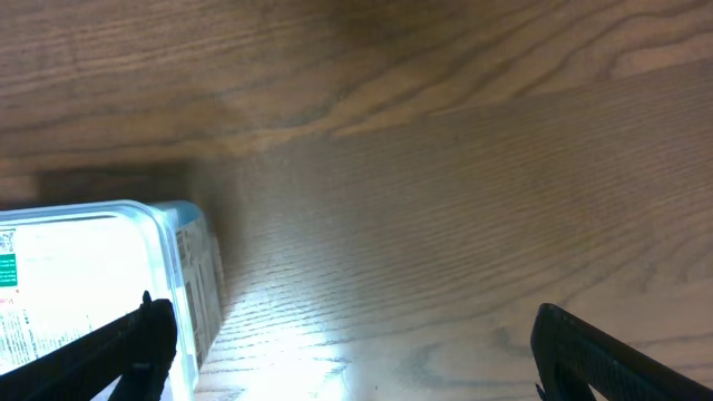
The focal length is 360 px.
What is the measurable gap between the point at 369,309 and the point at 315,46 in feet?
0.68

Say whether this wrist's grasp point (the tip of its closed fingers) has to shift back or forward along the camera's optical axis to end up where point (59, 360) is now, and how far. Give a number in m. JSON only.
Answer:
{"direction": "back", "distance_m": 0.033}

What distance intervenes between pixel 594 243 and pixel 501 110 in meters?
0.13

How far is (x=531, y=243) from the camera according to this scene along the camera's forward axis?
29.1 cm

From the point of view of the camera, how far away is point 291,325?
287mm

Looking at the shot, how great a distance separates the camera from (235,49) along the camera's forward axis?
0.26 m

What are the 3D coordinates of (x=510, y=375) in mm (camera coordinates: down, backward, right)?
(149, -302, 133)

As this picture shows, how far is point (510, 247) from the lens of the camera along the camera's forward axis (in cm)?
29.0

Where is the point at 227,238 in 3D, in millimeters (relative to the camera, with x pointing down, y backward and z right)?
(31, -277, -96)

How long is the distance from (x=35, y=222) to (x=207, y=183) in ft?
0.33

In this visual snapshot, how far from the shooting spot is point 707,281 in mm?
302

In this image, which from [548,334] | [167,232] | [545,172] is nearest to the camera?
[548,334]

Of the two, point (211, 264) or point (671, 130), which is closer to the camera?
point (211, 264)

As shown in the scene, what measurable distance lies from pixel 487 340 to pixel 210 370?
227 millimetres

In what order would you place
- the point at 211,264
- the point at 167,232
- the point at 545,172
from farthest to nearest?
the point at 545,172
the point at 211,264
the point at 167,232

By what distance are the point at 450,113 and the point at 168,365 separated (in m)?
0.25

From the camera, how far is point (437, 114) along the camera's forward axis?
0.904 feet

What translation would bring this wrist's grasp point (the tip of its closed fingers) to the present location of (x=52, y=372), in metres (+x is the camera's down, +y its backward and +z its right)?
(-0.006, 0.036, -0.049)

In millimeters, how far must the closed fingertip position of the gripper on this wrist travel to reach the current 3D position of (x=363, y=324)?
206

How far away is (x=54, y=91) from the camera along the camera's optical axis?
259 mm

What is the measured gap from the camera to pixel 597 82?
0.918 ft

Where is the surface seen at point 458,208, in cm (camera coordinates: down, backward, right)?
(0.8, -28.4, 8.3)

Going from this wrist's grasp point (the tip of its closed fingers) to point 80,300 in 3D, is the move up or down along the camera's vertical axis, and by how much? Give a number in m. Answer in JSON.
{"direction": "down", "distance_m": 0.027}

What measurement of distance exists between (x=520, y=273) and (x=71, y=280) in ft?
1.03

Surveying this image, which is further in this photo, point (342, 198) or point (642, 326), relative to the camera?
point (642, 326)

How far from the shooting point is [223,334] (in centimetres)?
28.5

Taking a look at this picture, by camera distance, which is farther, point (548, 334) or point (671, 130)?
point (671, 130)
